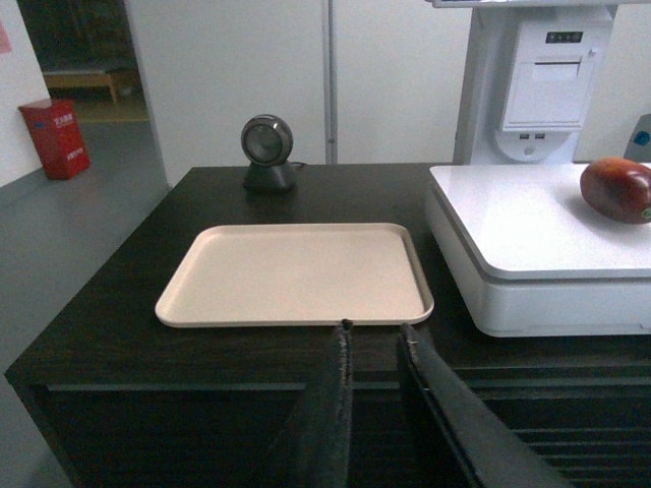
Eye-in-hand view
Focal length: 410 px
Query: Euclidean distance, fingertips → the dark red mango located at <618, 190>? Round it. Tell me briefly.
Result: 16 inches away.
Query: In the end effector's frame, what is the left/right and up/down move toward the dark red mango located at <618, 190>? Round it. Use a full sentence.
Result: It's 11 inches to the right and 3 inches down in the gripper's frame.
